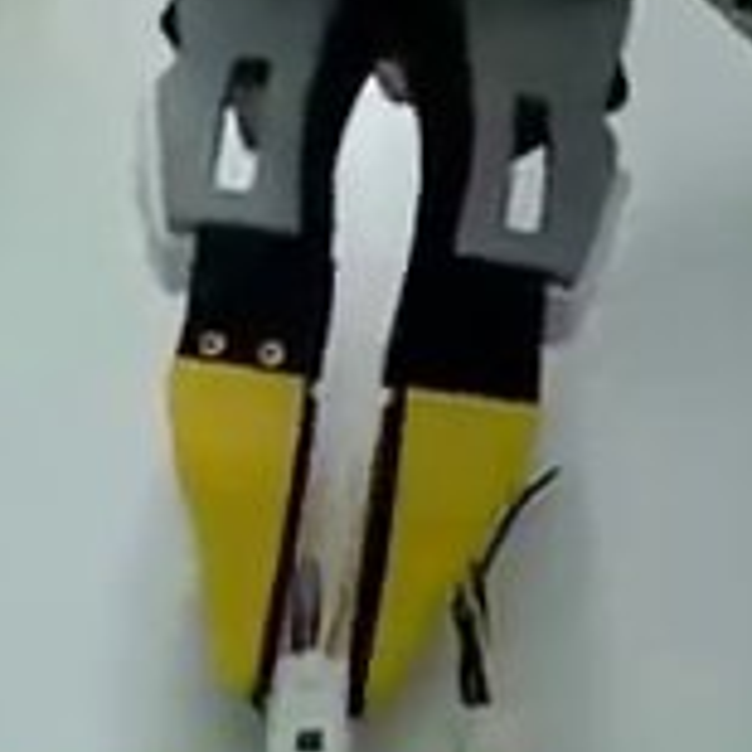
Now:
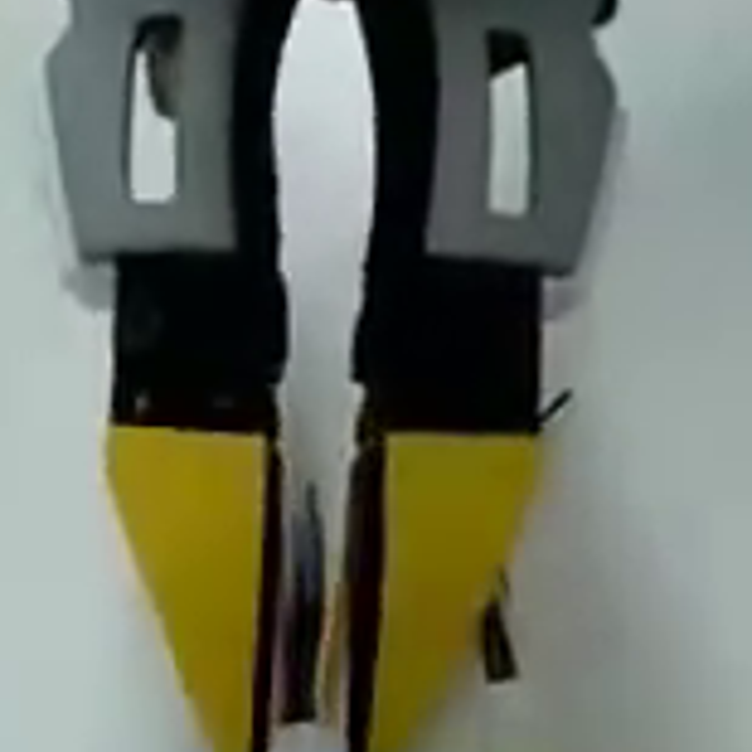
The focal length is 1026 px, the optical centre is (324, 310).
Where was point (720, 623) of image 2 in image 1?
[676, 675]
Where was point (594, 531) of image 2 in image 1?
[570, 585]
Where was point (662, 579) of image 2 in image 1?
[627, 633]
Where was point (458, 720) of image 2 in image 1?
[436, 737]
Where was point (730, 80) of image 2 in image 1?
[731, 211]
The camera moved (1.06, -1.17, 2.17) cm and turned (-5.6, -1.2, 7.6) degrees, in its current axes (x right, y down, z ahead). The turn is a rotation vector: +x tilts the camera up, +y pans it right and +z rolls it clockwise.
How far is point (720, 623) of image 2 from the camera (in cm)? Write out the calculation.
In image 1: (676, 675)
Lens distortion: too large to triangulate
Estimated depth ≈ 16.6 cm
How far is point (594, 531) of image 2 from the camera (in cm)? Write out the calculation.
In image 1: (570, 585)
Lens distortion: too large to triangulate
Estimated depth ≈ 18.6 cm
